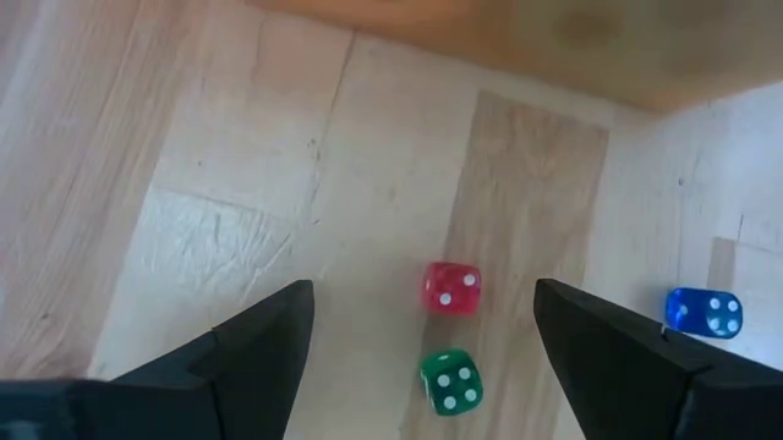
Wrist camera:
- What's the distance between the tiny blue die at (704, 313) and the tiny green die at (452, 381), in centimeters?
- 8 cm
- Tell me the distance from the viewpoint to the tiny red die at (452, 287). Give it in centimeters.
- 11 cm
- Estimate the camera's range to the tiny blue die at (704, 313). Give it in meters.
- 0.12 m
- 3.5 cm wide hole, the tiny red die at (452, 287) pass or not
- yes
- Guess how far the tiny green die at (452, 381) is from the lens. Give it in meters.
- 0.10 m
